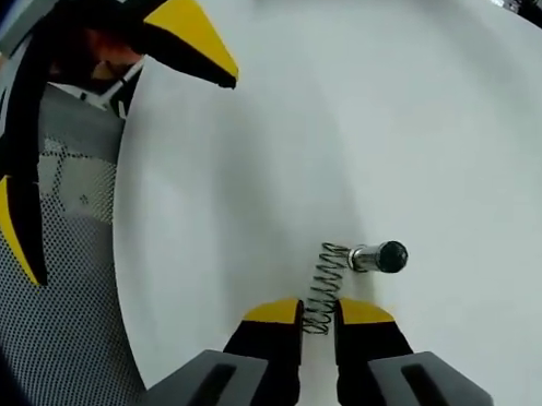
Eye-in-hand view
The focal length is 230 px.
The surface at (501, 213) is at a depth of 0.105 m.
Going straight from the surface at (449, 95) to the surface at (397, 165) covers 0.095 m.
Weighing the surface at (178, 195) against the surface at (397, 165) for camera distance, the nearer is the surface at (397, 165).
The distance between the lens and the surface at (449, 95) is 0.136 m.
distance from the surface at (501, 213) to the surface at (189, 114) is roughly 0.252 m
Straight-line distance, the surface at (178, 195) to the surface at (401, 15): 0.301 m.
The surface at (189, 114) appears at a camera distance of 0.170 m.
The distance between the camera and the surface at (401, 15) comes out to 0.173 m.
